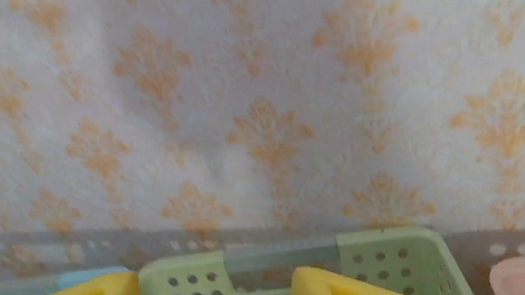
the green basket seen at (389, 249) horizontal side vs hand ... right
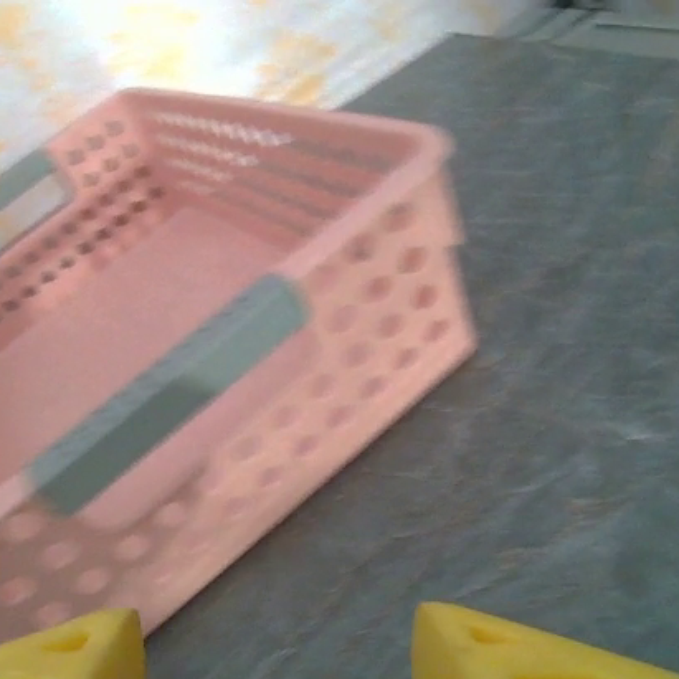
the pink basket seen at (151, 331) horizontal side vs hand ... left
